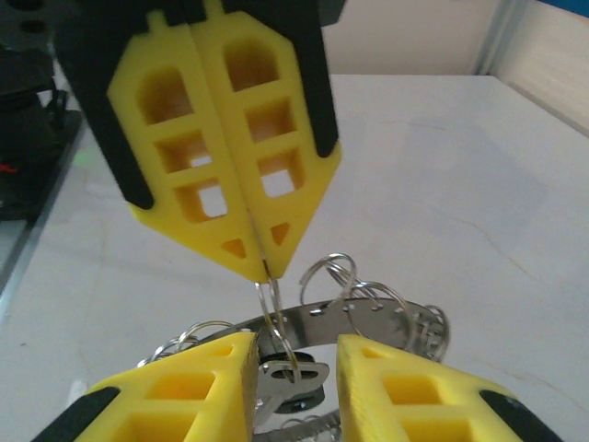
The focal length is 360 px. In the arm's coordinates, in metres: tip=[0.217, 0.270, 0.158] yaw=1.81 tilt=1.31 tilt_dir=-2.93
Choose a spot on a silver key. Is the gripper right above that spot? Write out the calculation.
Silver key: at (277, 389)
Where the gripper would land: (289, 390)
Error right in the picture ≈ -0.003 m
Error up in the picture ≈ 0.003 m
Picture right, in the arm's axes = (cos(yaw), sin(yaw)) = (cos(1.81), sin(1.81)) = (-0.237, 0.972)
Picture up, in the arm's axes = (-sin(yaw), cos(yaw)) = (-0.972, -0.237)
Move = error right · picture right + error up · picture up = -0.003 · (-0.237, 0.972) + 0.003 · (-0.972, -0.237) = (-0.002, -0.004) m
Target = tip + move = (0.217, 0.270) + (-0.002, -0.004) = (0.215, 0.266) m
Length of the move = √((-0.002)² + (-0.004)²) = 0.004 m
Lined up (within 0.02 m)? 0.004 < 0.02, so yes
